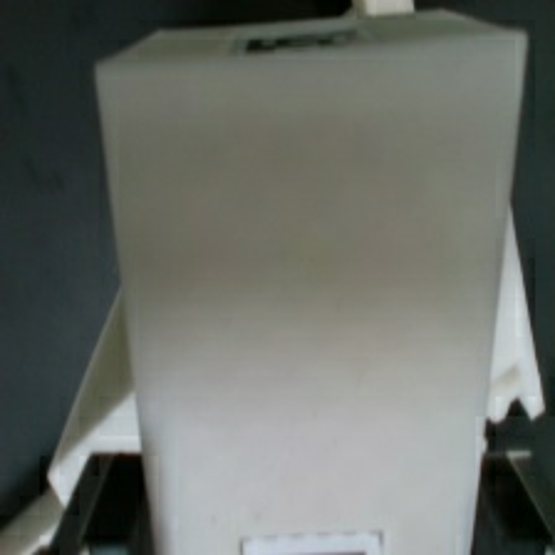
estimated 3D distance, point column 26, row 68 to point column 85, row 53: 3.1 centimeters
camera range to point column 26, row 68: 20.1 centimeters
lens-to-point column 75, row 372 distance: 24.6 centimeters
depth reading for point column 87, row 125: 21.1 centimeters
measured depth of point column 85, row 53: 20.2 centimeters
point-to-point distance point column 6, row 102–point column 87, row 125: 4.1 centimeters
